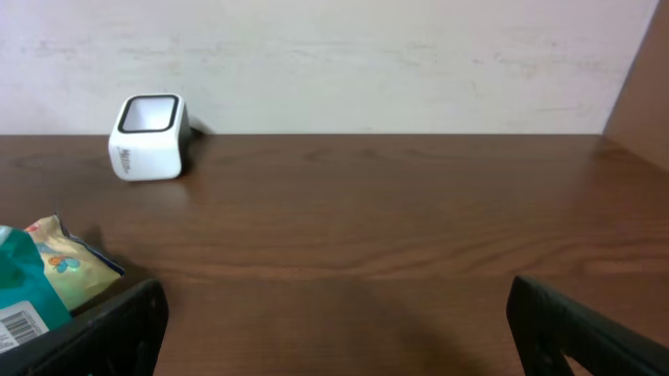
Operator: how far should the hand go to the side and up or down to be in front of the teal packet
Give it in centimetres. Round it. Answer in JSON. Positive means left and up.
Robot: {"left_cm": 16, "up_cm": -7}
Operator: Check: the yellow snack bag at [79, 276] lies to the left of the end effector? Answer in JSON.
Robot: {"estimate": true}
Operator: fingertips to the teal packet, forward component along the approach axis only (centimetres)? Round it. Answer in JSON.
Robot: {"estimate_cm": 7}
